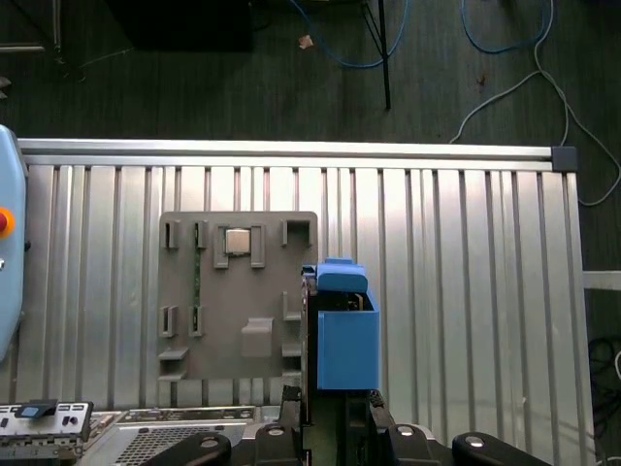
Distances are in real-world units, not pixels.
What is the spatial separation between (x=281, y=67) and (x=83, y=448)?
4.328 feet

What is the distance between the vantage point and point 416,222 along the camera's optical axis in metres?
0.535

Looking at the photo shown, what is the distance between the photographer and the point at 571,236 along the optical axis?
0.549m

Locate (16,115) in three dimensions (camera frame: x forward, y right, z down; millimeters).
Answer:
(1295, -1004, -417)

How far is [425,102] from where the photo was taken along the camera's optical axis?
56.28 inches

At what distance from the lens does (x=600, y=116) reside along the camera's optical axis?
148.5 centimetres

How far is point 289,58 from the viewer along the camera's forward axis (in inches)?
55.05

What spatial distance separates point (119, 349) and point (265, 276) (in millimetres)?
206

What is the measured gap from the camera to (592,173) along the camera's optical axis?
145.4 centimetres

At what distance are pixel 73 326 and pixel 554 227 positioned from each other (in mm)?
670

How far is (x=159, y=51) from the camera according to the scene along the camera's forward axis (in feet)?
4.462

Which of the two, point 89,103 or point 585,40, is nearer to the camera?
point 89,103

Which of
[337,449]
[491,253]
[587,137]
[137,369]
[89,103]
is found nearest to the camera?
[337,449]

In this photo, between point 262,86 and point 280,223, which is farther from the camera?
point 262,86

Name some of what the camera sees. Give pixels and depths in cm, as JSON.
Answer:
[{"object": "disk", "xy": [345, 336], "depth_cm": 12.4}]

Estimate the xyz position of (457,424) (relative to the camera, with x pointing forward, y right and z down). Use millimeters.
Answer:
(512, 198, 252)

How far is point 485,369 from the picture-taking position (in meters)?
0.521

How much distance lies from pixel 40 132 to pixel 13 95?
0.535ft
